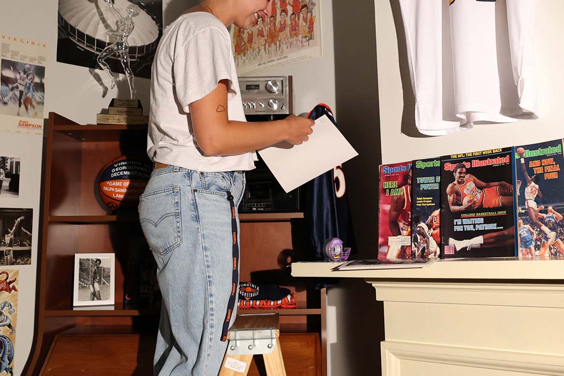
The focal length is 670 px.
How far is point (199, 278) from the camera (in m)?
1.51
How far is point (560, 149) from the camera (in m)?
1.56
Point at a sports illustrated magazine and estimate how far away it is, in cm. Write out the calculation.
Location: (543, 202)
Edges: (541, 144), (546, 259)
Size in pixels = √((546 − 541)² + (259 − 144)²) = 115 px
Real size ≈ 26.6 cm
Distance from the camera = focal length × real size / size in pixels = 670 × 26.6 / 115 = 155.0 cm
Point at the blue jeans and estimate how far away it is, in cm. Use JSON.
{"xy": [180, 342], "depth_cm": 154.4}
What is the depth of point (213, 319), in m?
1.52
